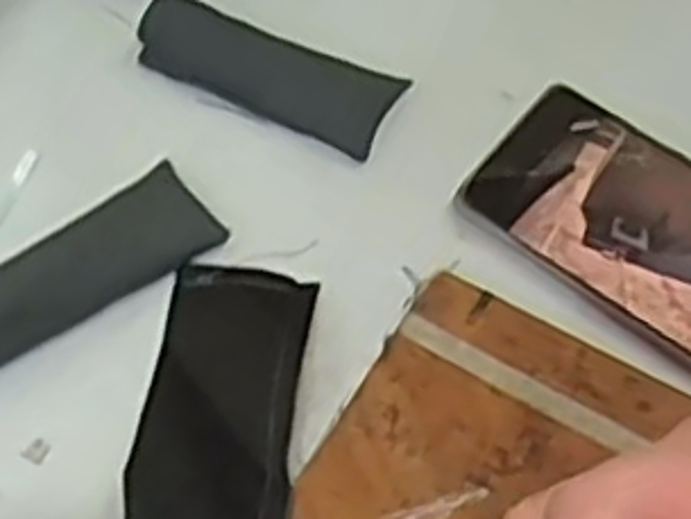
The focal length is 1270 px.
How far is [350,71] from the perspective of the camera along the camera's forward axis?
52.5 centimetres

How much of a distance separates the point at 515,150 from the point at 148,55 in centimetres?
15.6

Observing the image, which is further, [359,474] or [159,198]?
[159,198]

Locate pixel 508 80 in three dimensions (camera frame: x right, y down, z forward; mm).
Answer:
(69, -76, 534)

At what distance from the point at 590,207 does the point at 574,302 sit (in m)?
0.039

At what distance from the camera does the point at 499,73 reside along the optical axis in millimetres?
536

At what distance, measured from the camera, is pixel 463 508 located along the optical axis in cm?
42.9

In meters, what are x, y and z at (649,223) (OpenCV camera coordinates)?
(0.117, -0.014, 0.482)

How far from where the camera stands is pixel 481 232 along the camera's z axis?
48.8cm

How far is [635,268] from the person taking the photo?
469 millimetres

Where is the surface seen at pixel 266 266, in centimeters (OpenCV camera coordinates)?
(-2.9, 0.2, 49.2)

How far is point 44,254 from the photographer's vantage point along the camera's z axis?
48.0 centimetres

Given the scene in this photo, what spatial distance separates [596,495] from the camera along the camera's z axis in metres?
0.231

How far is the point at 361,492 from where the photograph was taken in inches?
17.15

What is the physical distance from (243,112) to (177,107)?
2.7 cm

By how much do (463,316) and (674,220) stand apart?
0.302 ft

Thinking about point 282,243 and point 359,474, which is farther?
point 282,243

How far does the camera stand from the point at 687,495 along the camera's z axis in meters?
0.229

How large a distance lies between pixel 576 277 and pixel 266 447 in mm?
129

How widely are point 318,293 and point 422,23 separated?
5.36 inches
